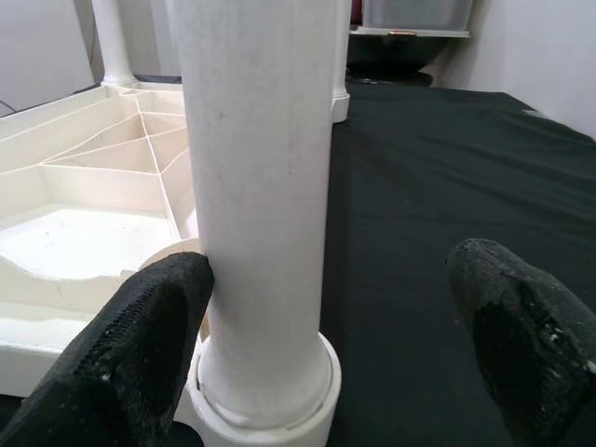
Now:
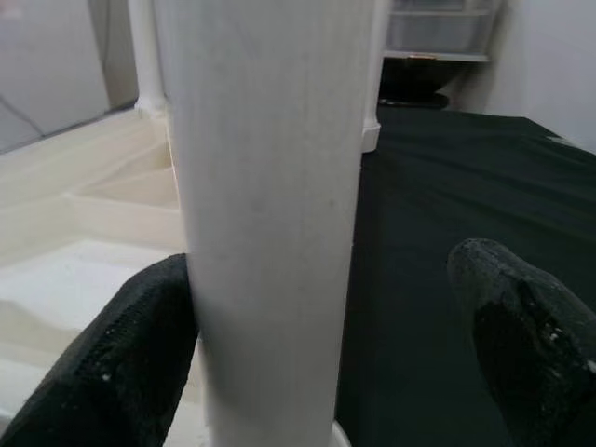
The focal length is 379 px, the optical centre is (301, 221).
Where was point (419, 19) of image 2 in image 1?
out of view
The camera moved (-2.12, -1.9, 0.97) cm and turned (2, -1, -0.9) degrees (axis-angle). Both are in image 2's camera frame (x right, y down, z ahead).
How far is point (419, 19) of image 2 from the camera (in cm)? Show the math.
Same point in image 1: out of view, so can't triangulate
Depth ≈ 86.1 cm
